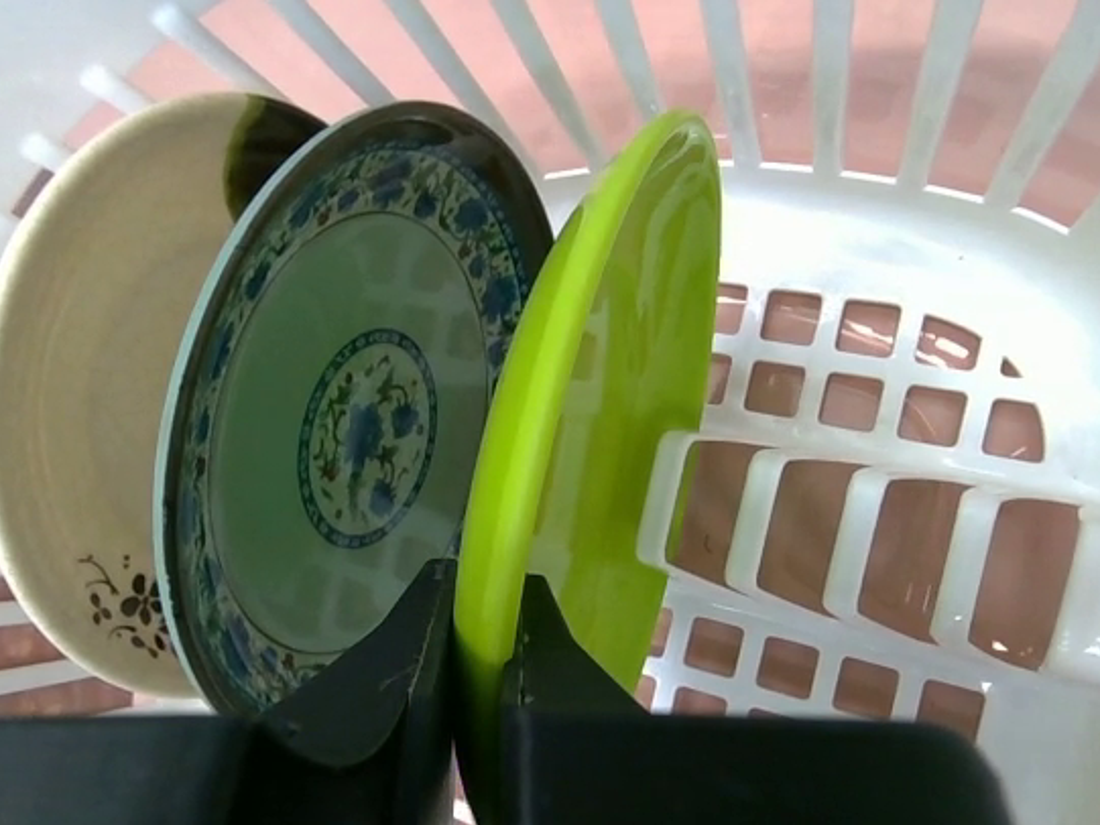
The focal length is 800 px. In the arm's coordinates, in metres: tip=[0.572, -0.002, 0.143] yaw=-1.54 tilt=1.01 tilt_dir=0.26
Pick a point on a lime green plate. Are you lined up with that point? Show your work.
Lime green plate: pixel (613, 366)
Spot straight below the gripper: (562, 580)
Gap right in the picture: about 0.015 m
Gap up in the picture: about 0.050 m
Picture right, in the arm's axes = (cos(yaw), sin(yaw)) = (cos(-1.54), sin(-1.54)) = (0.031, -1.000)
Picture up, in the arm's axes = (-sin(yaw), cos(yaw)) = (1.000, 0.031)
Move = gap right * picture right + gap up * picture up = 0.015 * (0.031, -1.000) + 0.050 * (1.000, 0.031) = (0.050, -0.013) m
Target = tip + move = (0.572, -0.002) + (0.050, -0.013) = (0.622, -0.015) m
Length of the move = sqrt(0.050^2 + (-0.013)^2) = 0.052 m
Lined up (within 0.02 m)? 0.052 >= 0.02, so no
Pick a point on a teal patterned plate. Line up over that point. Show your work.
Teal patterned plate: pixel (346, 407)
Spot straight below the gripper: (562, 580)
Gap right in the picture: about -0.041 m
Gap up in the picture: about 0.038 m
Picture right, in the arm's axes = (cos(yaw), sin(yaw)) = (cos(-1.54), sin(-1.54)) = (0.031, -1.000)
Picture up, in the arm's axes = (-sin(yaw), cos(yaw)) = (1.000, 0.031)
Move = gap right * picture right + gap up * picture up = -0.041 * (0.031, -1.000) + 0.038 * (1.000, 0.031) = (0.037, 0.042) m
Target = tip + move = (0.572, -0.002) + (0.037, 0.042) = (0.609, 0.040) m
Length of the move = sqrt(0.037^2 + 0.042^2) = 0.056 m
Lined up before moving (within 0.02 m)? 0.056 >= 0.02, so no
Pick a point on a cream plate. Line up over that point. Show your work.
Cream plate: pixel (72, 448)
Spot straight below the gripper: (562, 580)
Gap right in the picture: about -0.086 m
Gap up in the picture: about 0.027 m
Picture right, in the arm's axes = (cos(yaw), sin(yaw)) = (cos(-1.54), sin(-1.54)) = (0.031, -1.000)
Picture up, in the arm's axes = (-sin(yaw), cos(yaw)) = (1.000, 0.031)
Move = gap right * picture right + gap up * picture up = -0.086 * (0.031, -1.000) + 0.027 * (1.000, 0.031) = (0.024, 0.087) m
Target = tip + move = (0.572, -0.002) + (0.024, 0.087) = (0.596, 0.085) m
Length of the move = sqrt(0.024^2 + 0.087^2) = 0.090 m
Lined up before moving (within 0.02 m)? 0.090 >= 0.02, so no
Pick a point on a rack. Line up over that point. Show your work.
Rack: pixel (1092, 590)
Spot straight below the gripper: (562, 580)
Gap right in the picture: about 0.115 m
Gap up in the picture: about -0.001 m
Picture right, in the arm's axes = (cos(yaw), sin(yaw)) = (cos(-1.54), sin(-1.54)) = (0.031, -1.000)
Picture up, in the arm's axes = (-sin(yaw), cos(yaw)) = (1.000, 0.031)
Move = gap right * picture right + gap up * picture up = 0.115 * (0.031, -1.000) + (-0.001) * (1.000, 0.031) = (0.003, -0.115) m
Target = tip + move = (0.572, -0.002) + (0.003, -0.115) = (0.575, -0.117) m
Length of the move = sqrt(0.003^2 + (-0.115)^2) = 0.115 m
Lined up before moving (within 0.02 m)? 0.115 >= 0.02, so no
